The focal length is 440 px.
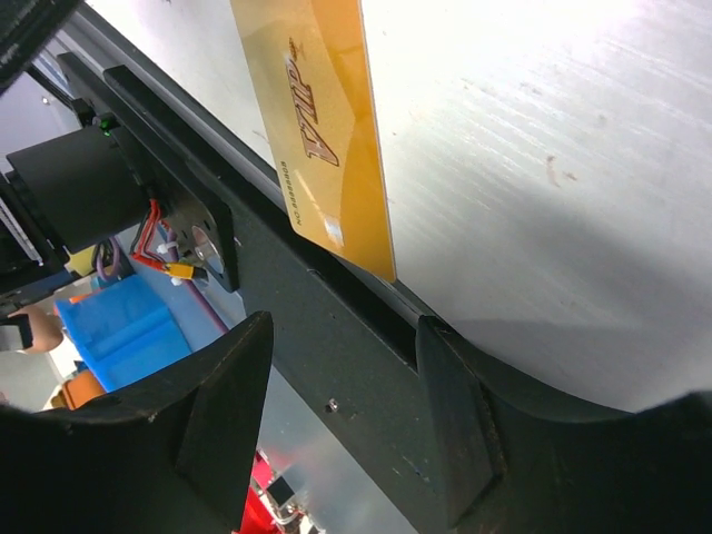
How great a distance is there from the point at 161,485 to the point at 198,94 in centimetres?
15.5

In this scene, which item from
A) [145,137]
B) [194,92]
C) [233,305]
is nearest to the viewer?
[194,92]

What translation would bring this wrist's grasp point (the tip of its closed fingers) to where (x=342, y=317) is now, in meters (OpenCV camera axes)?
(-0.002, 0.002, 0.026)

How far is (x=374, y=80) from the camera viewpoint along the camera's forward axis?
0.098 metres

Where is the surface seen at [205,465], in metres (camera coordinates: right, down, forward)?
(-0.027, 0.037, 0.079)

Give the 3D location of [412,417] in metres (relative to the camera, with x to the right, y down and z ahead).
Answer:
(0.023, 0.060, 0.171)

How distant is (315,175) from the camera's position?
0.137m

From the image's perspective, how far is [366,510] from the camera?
1.043 ft

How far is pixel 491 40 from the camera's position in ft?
0.238

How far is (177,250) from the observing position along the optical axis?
31.4 cm

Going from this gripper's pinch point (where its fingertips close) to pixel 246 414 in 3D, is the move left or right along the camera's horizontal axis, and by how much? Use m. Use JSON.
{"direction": "left", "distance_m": 0.024}

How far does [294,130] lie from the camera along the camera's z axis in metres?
0.133

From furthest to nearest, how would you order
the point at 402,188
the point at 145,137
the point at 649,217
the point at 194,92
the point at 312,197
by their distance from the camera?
the point at 145,137 → the point at 194,92 → the point at 312,197 → the point at 402,188 → the point at 649,217

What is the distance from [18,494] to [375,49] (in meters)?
0.093

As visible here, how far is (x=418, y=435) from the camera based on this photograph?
174mm

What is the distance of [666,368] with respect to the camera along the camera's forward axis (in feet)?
0.257

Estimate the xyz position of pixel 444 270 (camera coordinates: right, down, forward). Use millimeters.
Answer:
(24, 1, 114)

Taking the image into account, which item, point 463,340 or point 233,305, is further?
point 233,305

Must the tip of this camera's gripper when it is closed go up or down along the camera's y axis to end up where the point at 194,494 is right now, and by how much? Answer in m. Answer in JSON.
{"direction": "down", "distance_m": 0.020}

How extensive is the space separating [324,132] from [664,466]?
0.350ft

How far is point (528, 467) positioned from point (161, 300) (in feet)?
1.972

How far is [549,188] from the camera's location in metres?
0.079

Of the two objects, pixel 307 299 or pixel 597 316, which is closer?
pixel 597 316

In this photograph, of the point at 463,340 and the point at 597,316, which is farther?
the point at 463,340

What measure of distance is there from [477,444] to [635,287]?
39mm

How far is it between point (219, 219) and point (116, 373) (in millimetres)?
434

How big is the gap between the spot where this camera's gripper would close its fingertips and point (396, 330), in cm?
2.2
